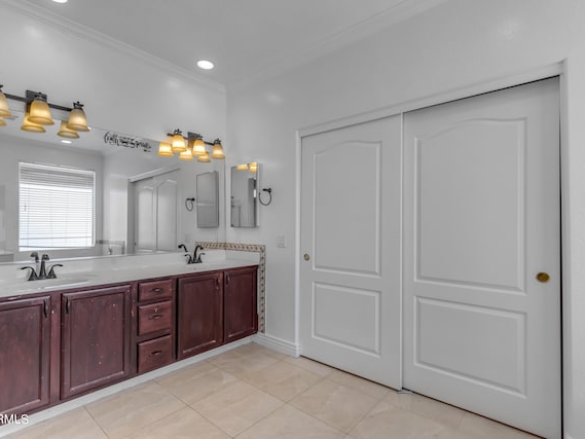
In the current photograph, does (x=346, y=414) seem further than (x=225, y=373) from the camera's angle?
No

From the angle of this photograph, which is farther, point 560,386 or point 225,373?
point 225,373

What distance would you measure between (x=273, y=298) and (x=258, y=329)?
0.40m

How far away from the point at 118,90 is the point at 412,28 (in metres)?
2.48

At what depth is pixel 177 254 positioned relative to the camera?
3.31 metres

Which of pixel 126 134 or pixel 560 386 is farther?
pixel 126 134

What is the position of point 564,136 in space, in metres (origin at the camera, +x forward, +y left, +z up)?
(1.85, -1.52, 0.46)

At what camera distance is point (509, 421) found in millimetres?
2040

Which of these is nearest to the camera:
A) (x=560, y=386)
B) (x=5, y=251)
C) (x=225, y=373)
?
(x=560, y=386)

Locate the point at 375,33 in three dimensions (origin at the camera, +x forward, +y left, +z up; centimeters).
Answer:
(256, -65, 147)

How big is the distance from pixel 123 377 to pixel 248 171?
7.00 feet

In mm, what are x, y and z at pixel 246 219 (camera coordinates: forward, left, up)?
(3437, 497, -1)

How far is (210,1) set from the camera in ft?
7.54

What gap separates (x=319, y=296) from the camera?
9.77 feet

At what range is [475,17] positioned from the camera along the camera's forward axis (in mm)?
2114

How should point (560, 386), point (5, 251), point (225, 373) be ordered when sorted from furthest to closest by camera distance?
point (225, 373) → point (5, 251) → point (560, 386)

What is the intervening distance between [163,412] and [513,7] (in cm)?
339

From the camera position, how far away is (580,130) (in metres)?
1.79

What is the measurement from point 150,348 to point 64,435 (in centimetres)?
72

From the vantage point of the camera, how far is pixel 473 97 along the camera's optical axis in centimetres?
218

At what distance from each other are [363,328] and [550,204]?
154 centimetres

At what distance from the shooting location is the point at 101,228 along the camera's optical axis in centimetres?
273

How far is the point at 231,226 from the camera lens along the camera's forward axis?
3.62 m
